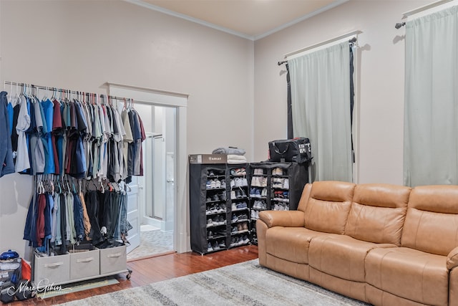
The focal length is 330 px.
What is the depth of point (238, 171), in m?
5.023
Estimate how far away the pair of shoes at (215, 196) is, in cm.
482.0
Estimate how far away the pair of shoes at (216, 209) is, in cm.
476.6
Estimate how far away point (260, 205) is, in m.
4.988
